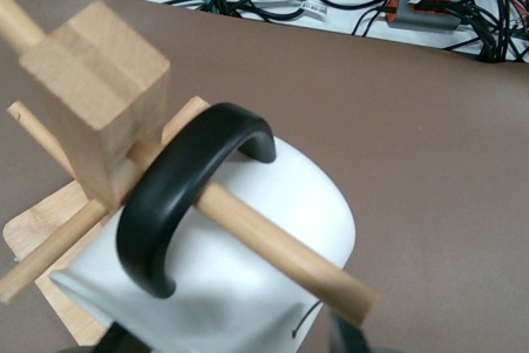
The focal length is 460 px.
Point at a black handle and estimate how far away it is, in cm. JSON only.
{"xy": [225, 128], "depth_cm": 11.7}
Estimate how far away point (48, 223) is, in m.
0.402
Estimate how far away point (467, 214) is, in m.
0.521
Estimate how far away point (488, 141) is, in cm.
55.8
